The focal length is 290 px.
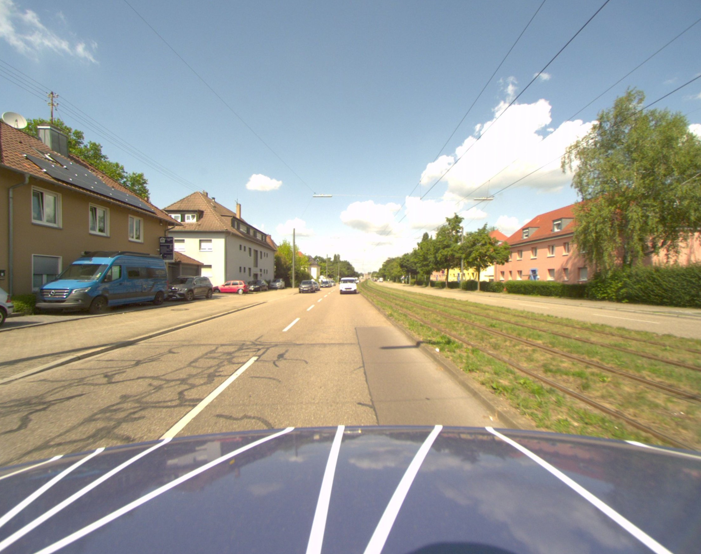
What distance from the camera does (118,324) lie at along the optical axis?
10.2 m

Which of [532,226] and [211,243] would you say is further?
[532,226]

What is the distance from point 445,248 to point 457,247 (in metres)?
2.17

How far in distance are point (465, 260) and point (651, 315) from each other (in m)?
24.9

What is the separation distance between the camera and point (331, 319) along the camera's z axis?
1216cm

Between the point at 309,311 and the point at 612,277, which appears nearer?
the point at 309,311

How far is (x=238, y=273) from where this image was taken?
34.4 meters

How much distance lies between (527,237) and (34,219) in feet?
157

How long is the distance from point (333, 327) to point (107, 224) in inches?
581

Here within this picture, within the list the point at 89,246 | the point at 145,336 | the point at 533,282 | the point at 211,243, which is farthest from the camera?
the point at 533,282

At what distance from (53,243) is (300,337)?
13.0m

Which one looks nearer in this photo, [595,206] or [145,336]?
[145,336]

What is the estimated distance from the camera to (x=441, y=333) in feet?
31.8

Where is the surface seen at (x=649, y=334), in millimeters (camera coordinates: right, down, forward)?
(10842, 2091, 10811)

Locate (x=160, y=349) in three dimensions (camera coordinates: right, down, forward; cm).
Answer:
(-486, 185, 714)

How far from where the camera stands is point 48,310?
1054 cm

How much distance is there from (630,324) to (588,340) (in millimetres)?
7973

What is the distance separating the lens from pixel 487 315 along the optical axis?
50.1 ft

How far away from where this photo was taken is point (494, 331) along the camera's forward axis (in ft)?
33.8

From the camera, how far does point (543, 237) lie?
3750 centimetres

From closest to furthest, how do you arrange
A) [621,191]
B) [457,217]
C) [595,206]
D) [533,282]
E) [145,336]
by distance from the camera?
[145,336] → [621,191] → [595,206] → [533,282] → [457,217]

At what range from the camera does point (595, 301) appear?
78.2 ft

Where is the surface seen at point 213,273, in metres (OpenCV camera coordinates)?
(-14.88, -0.37, 30.70)
